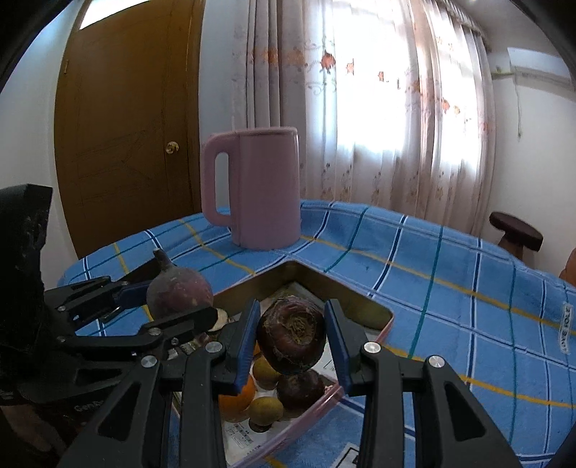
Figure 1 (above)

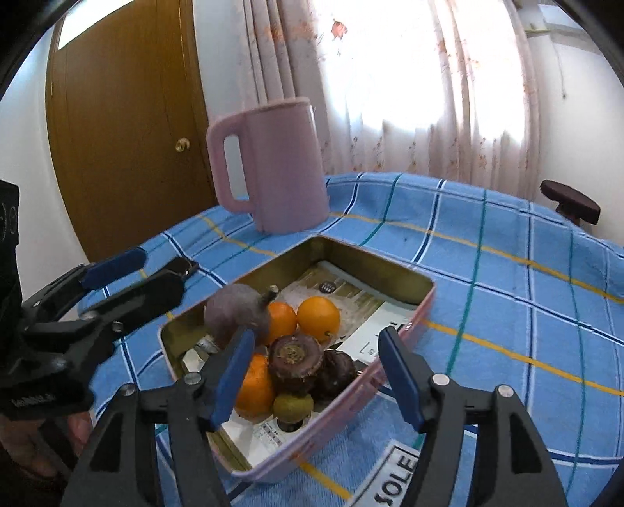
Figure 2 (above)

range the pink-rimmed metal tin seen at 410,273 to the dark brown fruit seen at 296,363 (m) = 0.121
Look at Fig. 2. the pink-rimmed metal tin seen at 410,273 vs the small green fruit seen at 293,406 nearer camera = small green fruit
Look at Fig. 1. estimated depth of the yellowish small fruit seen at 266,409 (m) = 0.129
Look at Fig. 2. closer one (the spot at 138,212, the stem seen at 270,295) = stem seen at 270,295
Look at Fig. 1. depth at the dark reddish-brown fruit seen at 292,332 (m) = 0.103
